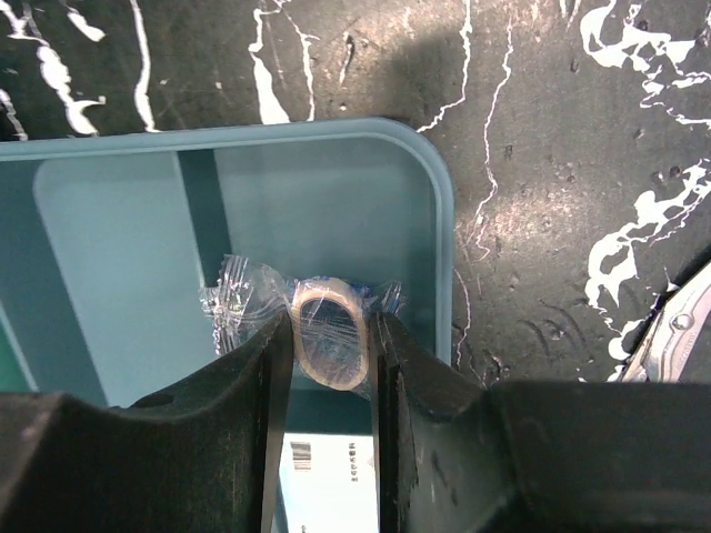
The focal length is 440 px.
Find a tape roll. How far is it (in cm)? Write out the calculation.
Position in the image: (331, 289)
Opposite edges: (325, 279), (335, 388)
Size in pixels = sqrt((335 - 325)^2 + (388 - 279)^2) = 109 px
True size: about 3.8 cm
Distance = focal length * true size / size in pixels = 440 * 3.8 / 109 = 15.3 cm
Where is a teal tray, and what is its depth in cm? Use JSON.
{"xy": [117, 224], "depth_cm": 16.2}
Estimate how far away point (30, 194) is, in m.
0.158
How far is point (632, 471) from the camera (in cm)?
3.0
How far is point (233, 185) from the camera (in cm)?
15.0
